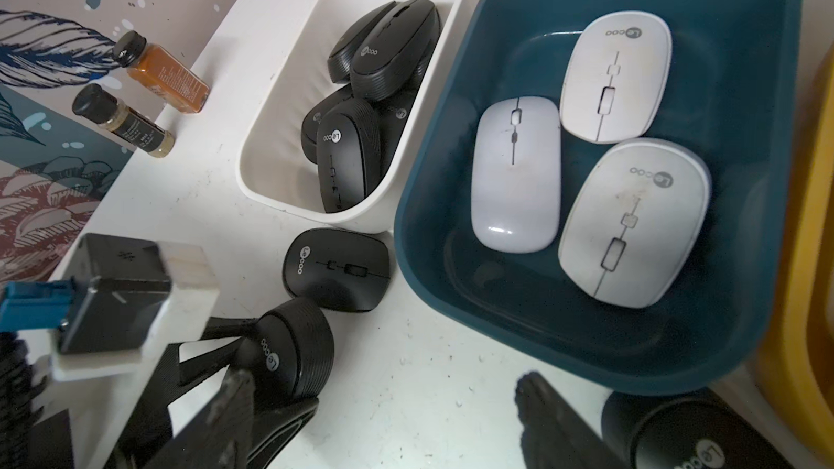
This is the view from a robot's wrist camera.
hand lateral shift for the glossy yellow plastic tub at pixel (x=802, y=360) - 14.5 cm right.
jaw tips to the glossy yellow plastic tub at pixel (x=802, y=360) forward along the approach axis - 2.4 cm.
